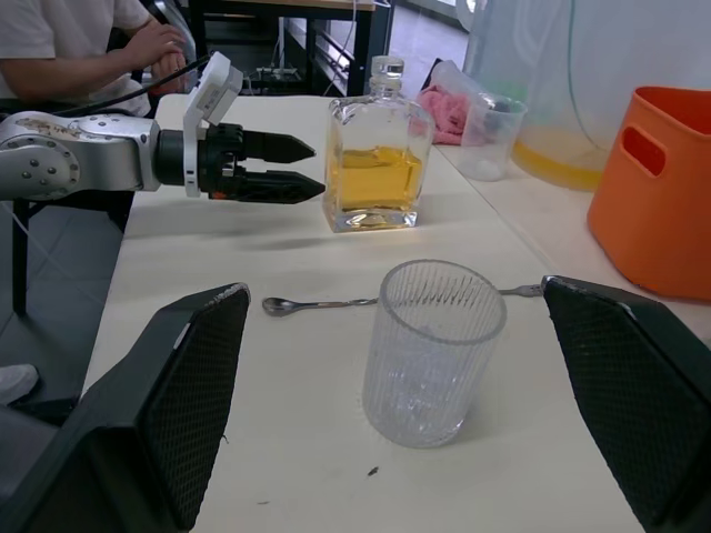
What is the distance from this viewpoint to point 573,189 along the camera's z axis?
0.579m

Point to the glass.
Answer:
(434,350)

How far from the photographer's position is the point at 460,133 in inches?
26.00

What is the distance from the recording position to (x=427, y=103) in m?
0.711

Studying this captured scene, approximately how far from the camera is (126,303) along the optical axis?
325 mm

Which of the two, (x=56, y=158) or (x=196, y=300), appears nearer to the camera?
(x=196, y=300)

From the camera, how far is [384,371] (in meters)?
0.245

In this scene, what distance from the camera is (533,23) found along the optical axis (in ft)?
1.878

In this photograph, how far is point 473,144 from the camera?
557 millimetres

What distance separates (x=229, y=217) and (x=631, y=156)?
402 millimetres

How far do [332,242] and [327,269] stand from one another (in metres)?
0.042

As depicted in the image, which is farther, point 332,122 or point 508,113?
point 508,113

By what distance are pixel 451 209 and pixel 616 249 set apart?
0.564 ft

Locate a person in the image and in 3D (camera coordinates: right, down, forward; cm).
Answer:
(78, 44), at (-60.5, -47.1, 94.3)

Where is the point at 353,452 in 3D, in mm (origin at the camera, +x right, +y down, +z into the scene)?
(-1, 112, 256)

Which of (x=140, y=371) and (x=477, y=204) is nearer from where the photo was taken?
(x=140, y=371)

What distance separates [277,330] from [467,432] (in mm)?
149

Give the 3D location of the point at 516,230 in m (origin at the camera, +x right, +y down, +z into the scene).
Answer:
(0.176, -0.034, 0.482)

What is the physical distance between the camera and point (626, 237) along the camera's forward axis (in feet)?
1.355
